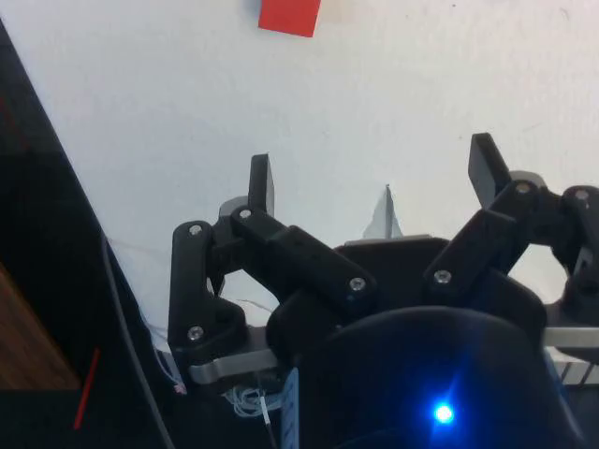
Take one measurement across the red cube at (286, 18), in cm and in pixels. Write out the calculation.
True span ~ 5.0 cm
Opposite edges: (258, 18), (316, 18)
Apparent span = 316 - 258 = 58 px
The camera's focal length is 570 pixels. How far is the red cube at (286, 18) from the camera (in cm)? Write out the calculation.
Depth = focal length * true span / apparent span = 570 * 5.0 / 58 = 49.1 cm
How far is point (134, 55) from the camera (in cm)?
57.8
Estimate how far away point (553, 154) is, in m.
0.661
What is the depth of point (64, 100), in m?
0.619
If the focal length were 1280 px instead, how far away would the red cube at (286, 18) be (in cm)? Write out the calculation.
Depth = focal length * true span / apparent span = 1280 * 5.0 / 58 = 110.3 cm
